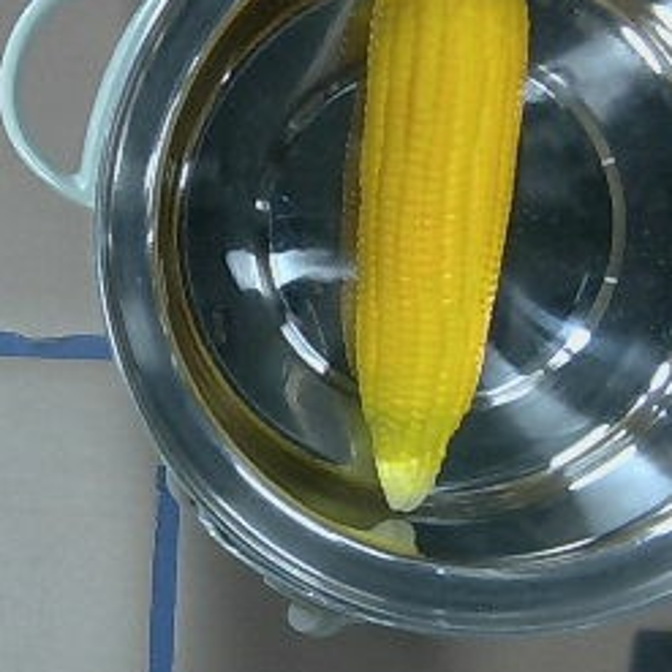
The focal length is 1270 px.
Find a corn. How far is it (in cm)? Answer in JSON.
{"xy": [444, 77], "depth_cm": 39.7}
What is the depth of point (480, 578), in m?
0.377
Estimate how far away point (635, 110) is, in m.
0.440
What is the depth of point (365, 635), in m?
0.520
